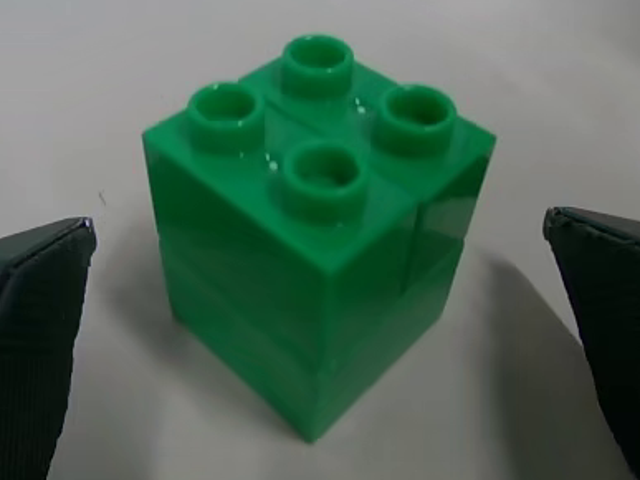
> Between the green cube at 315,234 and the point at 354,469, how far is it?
35 millimetres.
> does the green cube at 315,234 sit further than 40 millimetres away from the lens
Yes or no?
Yes.
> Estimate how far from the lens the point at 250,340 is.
81 millimetres.
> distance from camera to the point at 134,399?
88 millimetres.
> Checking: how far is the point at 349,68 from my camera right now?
80 millimetres.
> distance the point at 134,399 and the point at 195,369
9 millimetres.
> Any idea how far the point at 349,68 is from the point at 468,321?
43 millimetres.
